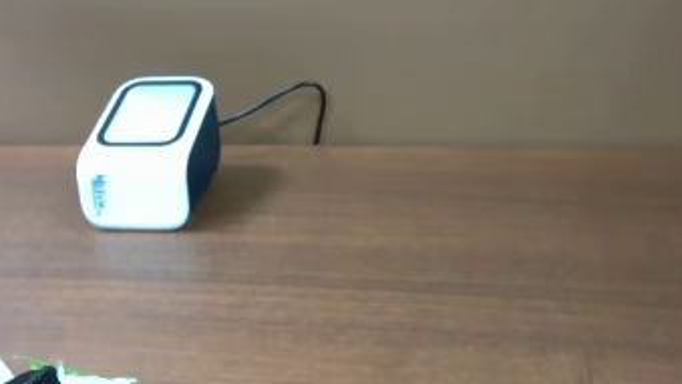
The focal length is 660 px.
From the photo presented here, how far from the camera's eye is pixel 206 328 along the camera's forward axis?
407mm

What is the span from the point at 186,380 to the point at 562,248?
26.3 centimetres

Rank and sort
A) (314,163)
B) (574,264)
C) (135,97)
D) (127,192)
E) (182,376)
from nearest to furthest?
(182,376) → (574,264) → (127,192) → (135,97) → (314,163)

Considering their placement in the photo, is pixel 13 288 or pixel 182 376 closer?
pixel 182 376

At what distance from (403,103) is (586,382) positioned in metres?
0.336

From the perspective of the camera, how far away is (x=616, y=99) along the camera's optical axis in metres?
0.578

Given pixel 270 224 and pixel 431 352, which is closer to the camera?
pixel 431 352

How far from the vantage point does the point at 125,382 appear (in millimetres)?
295

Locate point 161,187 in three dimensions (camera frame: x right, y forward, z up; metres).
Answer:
(-0.133, 0.498, 0.004)

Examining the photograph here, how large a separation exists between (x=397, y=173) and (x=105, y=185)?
0.776 ft

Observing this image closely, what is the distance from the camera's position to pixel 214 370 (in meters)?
0.374

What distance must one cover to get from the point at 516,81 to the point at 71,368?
1.391 ft

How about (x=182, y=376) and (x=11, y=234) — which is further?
(x=11, y=234)

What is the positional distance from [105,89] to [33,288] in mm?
263

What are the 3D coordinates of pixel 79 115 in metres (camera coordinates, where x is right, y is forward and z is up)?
(-0.266, 0.680, 0.079)

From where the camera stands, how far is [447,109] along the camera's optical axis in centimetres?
61.0

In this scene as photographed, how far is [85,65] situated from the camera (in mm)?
651

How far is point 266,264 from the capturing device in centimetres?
46.5

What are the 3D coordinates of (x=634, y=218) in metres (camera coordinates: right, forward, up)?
(0.220, 0.478, -0.020)

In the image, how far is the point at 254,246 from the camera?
19.19 inches

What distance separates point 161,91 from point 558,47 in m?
0.346

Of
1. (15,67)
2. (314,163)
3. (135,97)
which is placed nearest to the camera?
(135,97)

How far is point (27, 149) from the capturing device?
682mm
